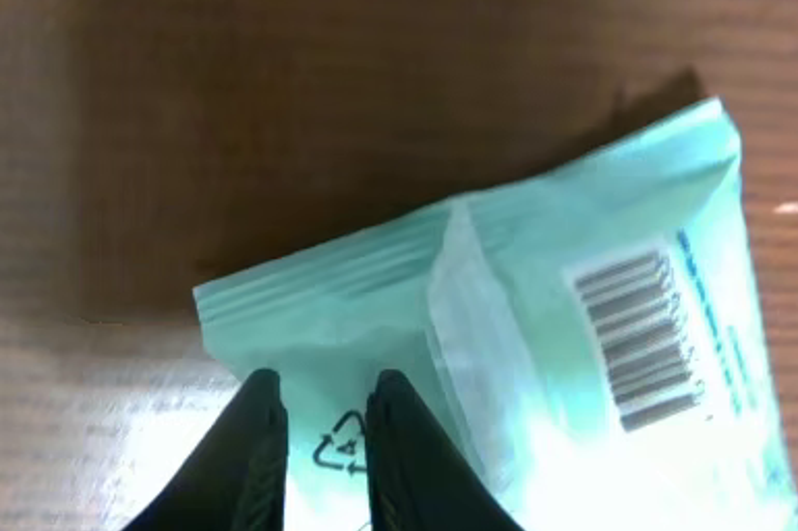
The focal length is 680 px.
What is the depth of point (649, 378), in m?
0.111
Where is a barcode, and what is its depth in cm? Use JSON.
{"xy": [627, 291], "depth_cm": 10.8}
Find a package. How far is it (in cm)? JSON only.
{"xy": [552, 295], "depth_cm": 10.8}
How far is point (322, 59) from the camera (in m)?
0.103
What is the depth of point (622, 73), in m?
0.108
